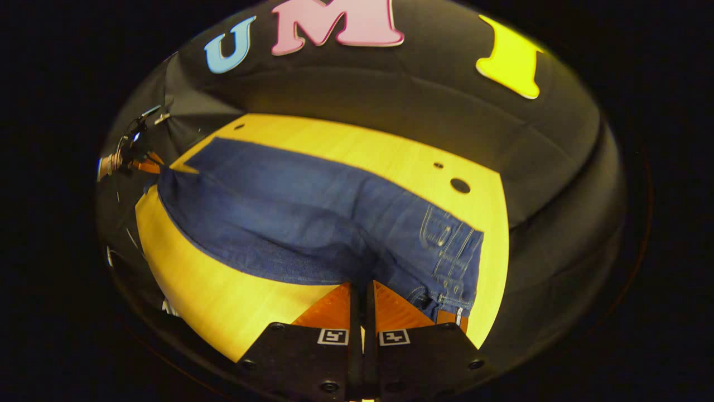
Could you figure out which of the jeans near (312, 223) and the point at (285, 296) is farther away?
Between the jeans near (312, 223) and the point at (285, 296), the one lying at greater depth is the jeans near (312, 223).
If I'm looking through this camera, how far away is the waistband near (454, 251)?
The camera's distance to the waistband near (454, 251) comes out to 24.8 cm.
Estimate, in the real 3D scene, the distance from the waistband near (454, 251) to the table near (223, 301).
The actual distance between the waistband near (454, 251) and the table near (223, 301) is close to 37.7 cm.
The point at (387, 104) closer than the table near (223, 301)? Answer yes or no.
No.
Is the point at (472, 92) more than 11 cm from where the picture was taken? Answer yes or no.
Yes.
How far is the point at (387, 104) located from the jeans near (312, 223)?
Measured in 3D, the distance from the point at (387, 104) to the jeans near (312, 223) is 35.7 cm.
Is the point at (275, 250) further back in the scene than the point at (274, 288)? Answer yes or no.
Yes.
